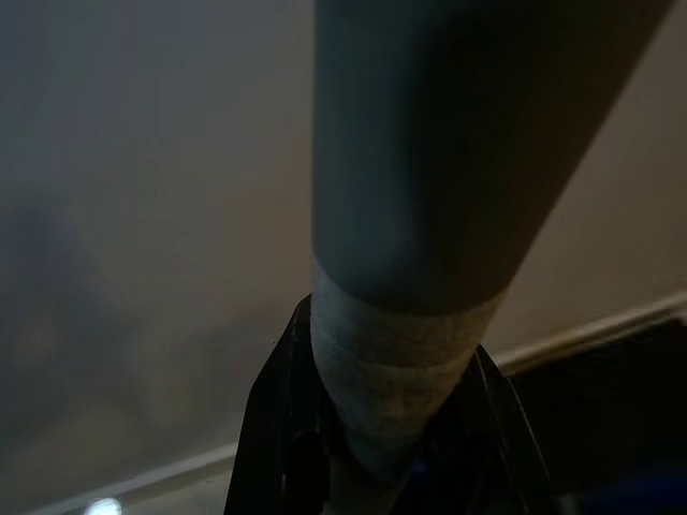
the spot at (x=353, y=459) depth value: 0.074 metres
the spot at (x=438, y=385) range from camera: 0.062 metres
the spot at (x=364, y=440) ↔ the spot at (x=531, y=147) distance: 0.051 metres
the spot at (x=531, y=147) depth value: 0.043 metres
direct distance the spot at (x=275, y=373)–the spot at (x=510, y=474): 0.038 metres
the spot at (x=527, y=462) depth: 0.063 metres
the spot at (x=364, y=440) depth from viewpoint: 0.070 metres
